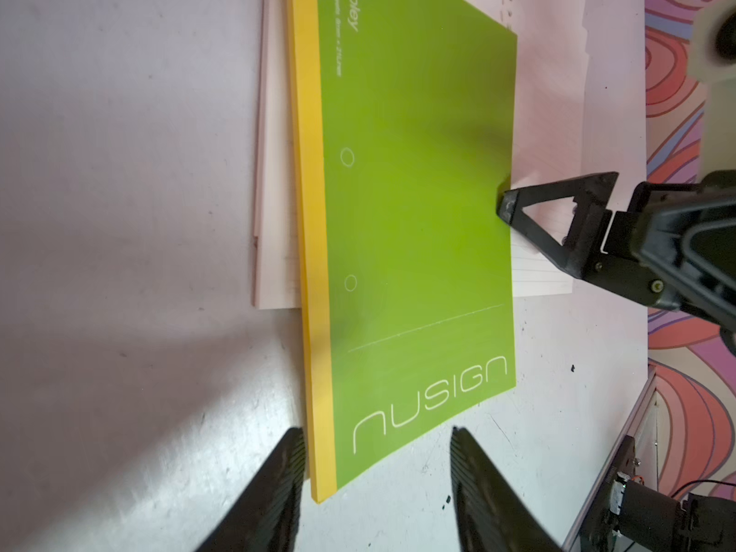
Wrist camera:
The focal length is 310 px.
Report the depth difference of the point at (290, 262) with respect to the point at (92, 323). by 0.032 meters
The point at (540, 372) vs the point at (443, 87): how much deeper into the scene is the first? Something like 0.106 meters.
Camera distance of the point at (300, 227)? Estimated at 0.118 meters.
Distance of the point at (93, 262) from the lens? That's 0.088 meters.
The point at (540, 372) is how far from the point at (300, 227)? I'd say 0.249 meters.
